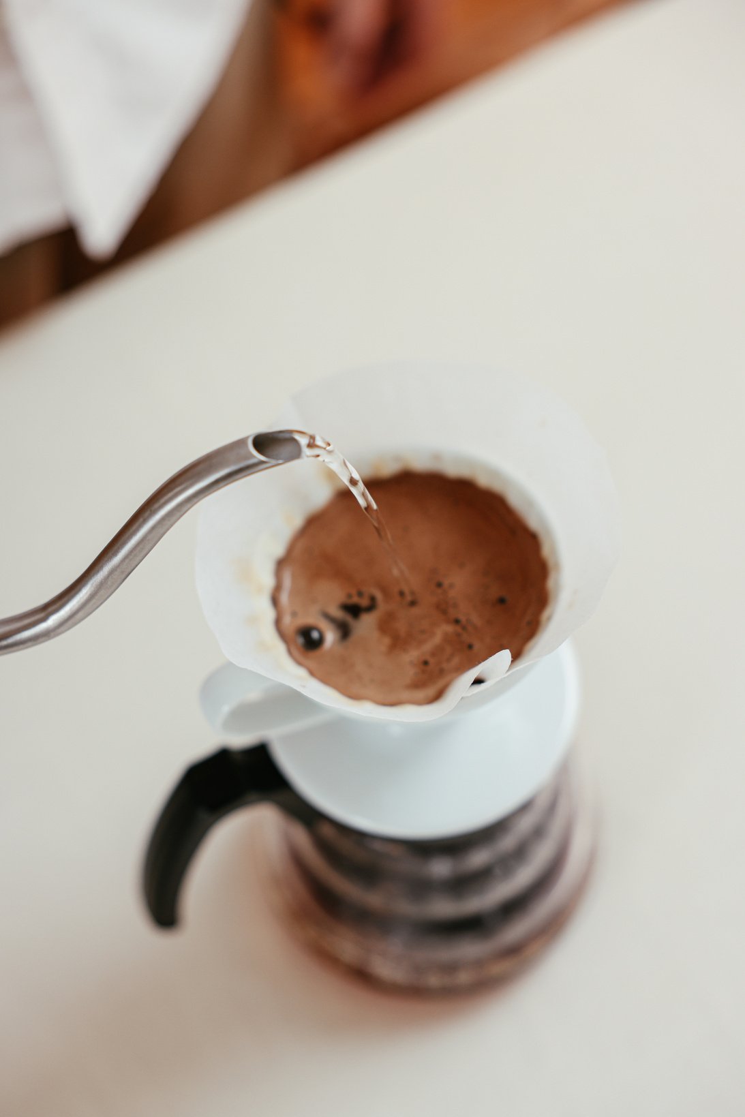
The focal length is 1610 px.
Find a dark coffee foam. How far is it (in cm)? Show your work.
Location: (424, 613)
Edge pixels: (277, 627), (540, 551)
Apparent span = √((540 - 277)² + (627 - 551)²) = 274 px
True span ≈ 9.9 cm
Distance = focal length × true span / apparent span = 1610 × 9.9 / 274 = 58.2 cm
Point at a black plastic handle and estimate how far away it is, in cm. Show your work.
Location: (204, 811)
Edge pixels: (143, 887), (268, 751)
Apparent span = √((268 - 143)² + (887 - 751)²) = 185 px
True span ≈ 6.7 cm
Distance = focal length × true span / apparent span = 1610 × 6.7 / 185 = 58.3 cm
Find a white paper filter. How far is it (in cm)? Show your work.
Location: (420, 438)
Edge pixels: (195, 572), (601, 454)
Apparent span = √((601 - 195)² + (572 - 454)²) = 423 px
True span ≈ 14.9 cm
Distance = focal length × true span / apparent span = 1610 × 14.9 / 423 = 56.7 cm
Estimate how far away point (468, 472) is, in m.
0.594
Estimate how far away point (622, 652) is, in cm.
70.3
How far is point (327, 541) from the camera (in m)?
0.591
